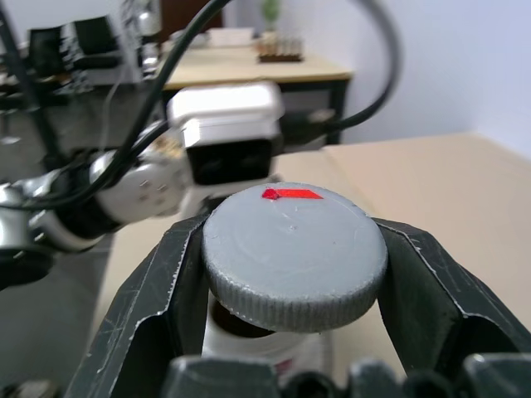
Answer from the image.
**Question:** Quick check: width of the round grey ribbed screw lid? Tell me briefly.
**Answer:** Just about 1.7in.

